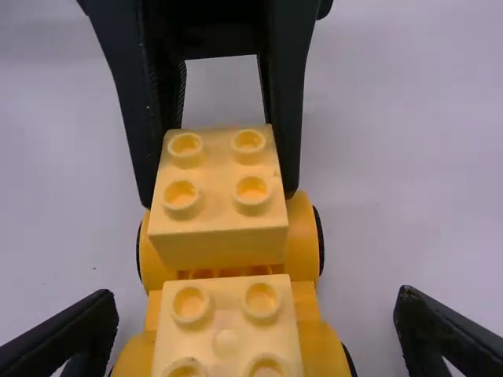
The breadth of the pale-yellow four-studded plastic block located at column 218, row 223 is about 33 mm.
